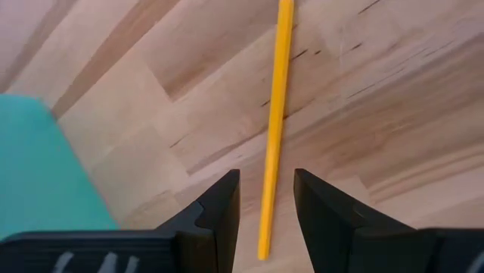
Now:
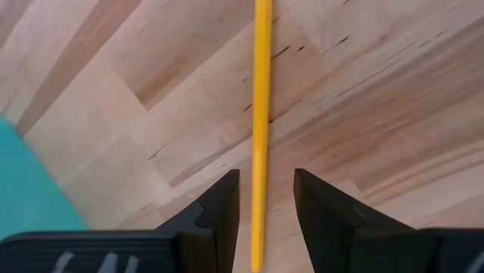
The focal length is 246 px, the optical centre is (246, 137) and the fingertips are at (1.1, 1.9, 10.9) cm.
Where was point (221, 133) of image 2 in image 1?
[239, 126]
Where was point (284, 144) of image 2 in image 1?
[297, 139]
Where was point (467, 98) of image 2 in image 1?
[469, 104]
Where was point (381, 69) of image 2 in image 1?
[390, 74]
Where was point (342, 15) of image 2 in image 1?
[357, 24]
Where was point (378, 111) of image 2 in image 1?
[385, 113]
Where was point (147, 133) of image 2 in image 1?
[170, 123]
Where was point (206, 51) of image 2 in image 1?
[231, 51]
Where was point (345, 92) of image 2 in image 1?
[355, 93]
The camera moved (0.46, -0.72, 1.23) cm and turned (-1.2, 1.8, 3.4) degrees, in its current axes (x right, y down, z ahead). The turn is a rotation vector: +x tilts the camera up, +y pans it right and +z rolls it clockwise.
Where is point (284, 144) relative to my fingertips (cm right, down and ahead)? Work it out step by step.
Match in image 1: (297, 139)
Lens distortion: small
Without the rotation = (297, 139) rotated by (1.2, -1.8, -3.4) degrees = (289, 131)
Disparity in y = 131 − 144 = -13 px
Pixels from centre = 131 − 137 = -6 px
Depth = (focal length × move down − pixels from centre × move ahead) ÷ disparity = (246 × (-0.72) − (-6) × 1.23) ÷ (-13) = (-177.12 − (-7.38)) ÷ (-13) = -169.74 ÷ (-13) = 13.1 cm
Right of the camera = (x − centre x) × depth ÷ focal length = (284 − 246) × 13.1 ÷ 246 = 2.0 cm
Down from the camera = (y − centre y) × depth ÷ focal length = (144 − 137) × 13.1 ÷ 246 = 0.4 cm
Offset = (right, down, depth) − fingertips = (2.0, 0.4, 13.1) − (1.1, 1.9, 10.9) = (0.9, -1.5, 2.2) cm
Is that point where the fingertips would close? no
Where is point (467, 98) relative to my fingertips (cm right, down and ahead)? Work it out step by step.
Match in image 1: (469, 104)
Lens distortion: small, but the parallax is too slight for a reliable depth
Estimated depth ≈ 11.1 cm
Right of the camera = (x − centre x) × depth ÷ focal length = (467 − 246) × 11.1 ÷ 246 = 10.0 cm
Down from the camera = (y − centre y) × depth ÷ focal length = (98 − 137) × 11.1 ÷ 246 = -1.8 cm
Offset = (right, down, depth) − fingertips = (10.0, -1.8, 11.1) − (1.1, 1.9, 10.9) = (8.9, -3.7, 0.2) cm
Is that point where the fingertips would close? no
